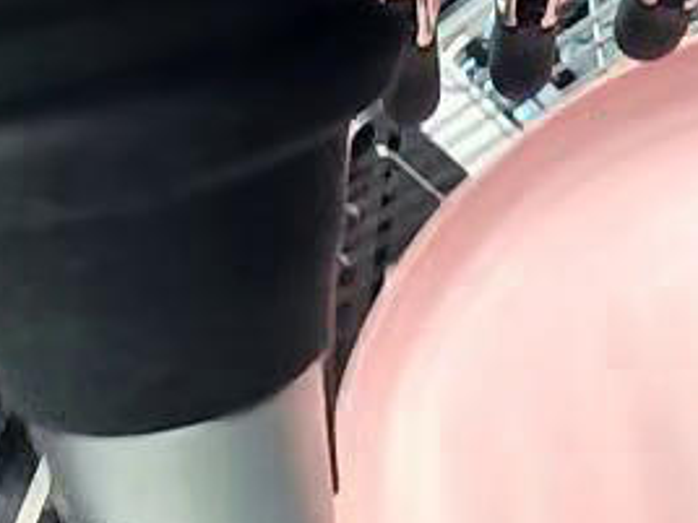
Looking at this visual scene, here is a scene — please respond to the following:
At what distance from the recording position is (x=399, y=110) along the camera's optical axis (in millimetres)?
204

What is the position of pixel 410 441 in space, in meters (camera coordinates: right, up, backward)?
(0.019, -0.054, -0.233)

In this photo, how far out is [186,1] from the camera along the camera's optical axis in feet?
0.175

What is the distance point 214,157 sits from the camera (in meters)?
0.058

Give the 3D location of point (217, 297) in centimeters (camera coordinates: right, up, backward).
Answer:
(-1.1, -0.3, -6.6)

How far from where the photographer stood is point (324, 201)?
0.070 m

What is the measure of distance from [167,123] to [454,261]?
0.189 meters

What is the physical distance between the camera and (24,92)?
0.175 ft

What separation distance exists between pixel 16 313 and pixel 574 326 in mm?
176

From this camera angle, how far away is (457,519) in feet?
0.709

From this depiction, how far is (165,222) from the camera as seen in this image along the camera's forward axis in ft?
0.199

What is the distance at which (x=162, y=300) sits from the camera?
0.211 ft

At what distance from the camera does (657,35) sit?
0.177 metres

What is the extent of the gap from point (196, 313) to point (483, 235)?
17.9 centimetres

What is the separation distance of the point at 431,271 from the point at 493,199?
29mm

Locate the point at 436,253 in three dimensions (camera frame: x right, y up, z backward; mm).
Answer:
(27, 2, -238)
